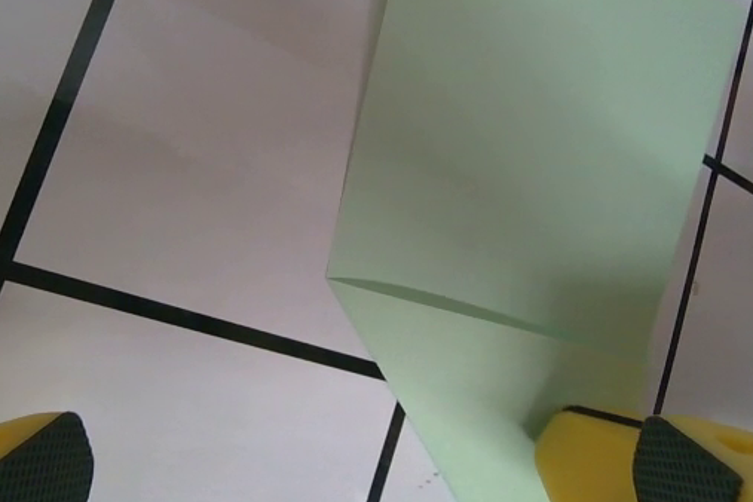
### How far does the hand need to go straight ahead to be even with the thin pale mint-green paper sheet located at [545, 83]?
4 in.

### In the wrist camera image, what side-to-side and up-down translation aligns the tool tip with the thin pale mint-green paper sheet located at [545, 83]?
Right by 2 in, then up by 1 in.

